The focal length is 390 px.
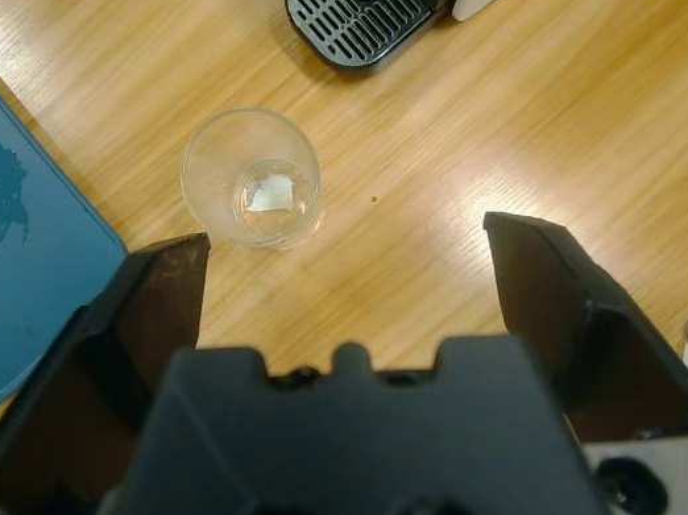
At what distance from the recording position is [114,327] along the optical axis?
76mm

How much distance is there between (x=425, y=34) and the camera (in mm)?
283

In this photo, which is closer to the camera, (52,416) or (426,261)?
(52,416)

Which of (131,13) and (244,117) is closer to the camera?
(244,117)

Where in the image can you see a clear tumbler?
[252,178]

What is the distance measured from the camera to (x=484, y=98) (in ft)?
0.923

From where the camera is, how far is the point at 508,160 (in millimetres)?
279

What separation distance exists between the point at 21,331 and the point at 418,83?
0.336m

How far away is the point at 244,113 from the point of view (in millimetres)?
200

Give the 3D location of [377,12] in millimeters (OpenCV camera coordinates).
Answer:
(22, -162, 261)

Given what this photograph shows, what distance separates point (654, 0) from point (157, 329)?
39.1cm

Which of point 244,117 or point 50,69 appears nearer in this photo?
point 244,117

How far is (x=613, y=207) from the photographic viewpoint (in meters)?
0.277

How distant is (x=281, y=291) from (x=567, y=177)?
220mm

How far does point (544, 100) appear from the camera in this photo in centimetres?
28.0

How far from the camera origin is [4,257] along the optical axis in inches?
11.08

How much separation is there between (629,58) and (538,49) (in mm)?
67

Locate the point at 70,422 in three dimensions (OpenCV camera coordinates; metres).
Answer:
(-0.048, 0.029, 0.068)
